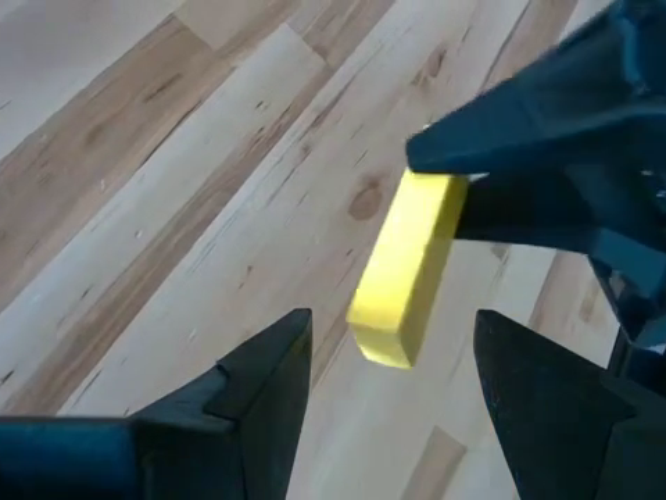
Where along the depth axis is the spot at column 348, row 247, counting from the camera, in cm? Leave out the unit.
28.0
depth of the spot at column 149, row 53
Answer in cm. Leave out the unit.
24.8
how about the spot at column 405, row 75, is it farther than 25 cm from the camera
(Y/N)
Y
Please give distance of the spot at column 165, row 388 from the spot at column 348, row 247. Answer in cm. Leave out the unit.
12.8
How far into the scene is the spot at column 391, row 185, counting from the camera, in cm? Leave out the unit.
30.0
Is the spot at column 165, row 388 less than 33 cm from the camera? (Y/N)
Y
